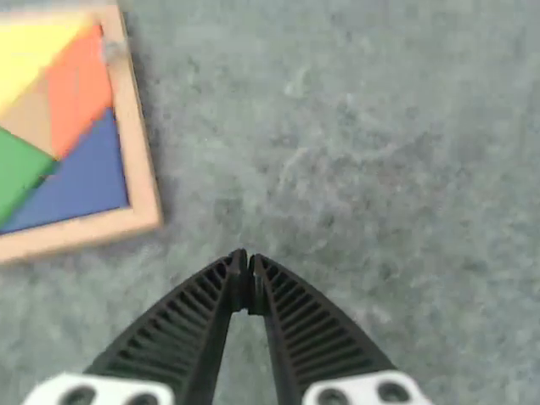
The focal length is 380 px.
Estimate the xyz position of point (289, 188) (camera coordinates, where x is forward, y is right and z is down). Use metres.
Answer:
(0.185, 0.009, -0.007)

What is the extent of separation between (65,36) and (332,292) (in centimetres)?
18.2

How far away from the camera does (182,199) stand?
0.595ft

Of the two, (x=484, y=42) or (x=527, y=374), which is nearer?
(x=527, y=374)

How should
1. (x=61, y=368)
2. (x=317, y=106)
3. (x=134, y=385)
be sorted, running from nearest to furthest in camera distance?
(x=134, y=385) < (x=61, y=368) < (x=317, y=106)

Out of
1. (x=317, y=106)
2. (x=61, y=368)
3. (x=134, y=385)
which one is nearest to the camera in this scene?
(x=134, y=385)

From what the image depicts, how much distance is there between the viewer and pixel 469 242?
0.178 metres

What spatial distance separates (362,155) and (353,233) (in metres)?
0.041

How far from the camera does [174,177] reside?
0.605 ft

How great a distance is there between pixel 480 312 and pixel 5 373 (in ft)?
0.645

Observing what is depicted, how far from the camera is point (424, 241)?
6.99 inches

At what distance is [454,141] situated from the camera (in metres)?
0.199

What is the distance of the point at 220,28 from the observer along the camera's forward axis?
0.218 metres

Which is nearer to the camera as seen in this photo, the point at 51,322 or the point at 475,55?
the point at 51,322

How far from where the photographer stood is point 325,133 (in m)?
0.197

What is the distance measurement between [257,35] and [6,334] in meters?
0.191

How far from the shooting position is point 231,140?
7.61 inches

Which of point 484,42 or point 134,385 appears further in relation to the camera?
point 484,42

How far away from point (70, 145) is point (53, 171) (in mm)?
13

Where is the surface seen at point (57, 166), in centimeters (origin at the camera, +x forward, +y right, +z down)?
(17.1, -9.4, -1.6)

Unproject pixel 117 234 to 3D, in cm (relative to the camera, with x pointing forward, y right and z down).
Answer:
(16.6, -6.5, 1.4)

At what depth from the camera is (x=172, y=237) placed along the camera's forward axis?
17.5cm

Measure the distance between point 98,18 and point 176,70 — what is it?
47mm
